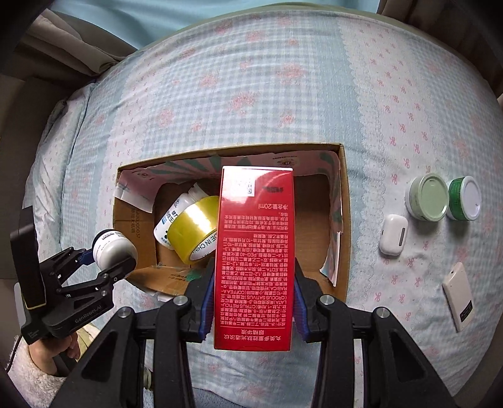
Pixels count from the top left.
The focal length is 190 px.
If you cut the picture in two and binned the half with the part of the small white case seen at 400,227, which half, right or left, did you bin?
1: right
2: left
1
If this photo were flipped left-to-right, on which side would the small white case seen at 400,227 appear, right or left?
1: left
2: right
1
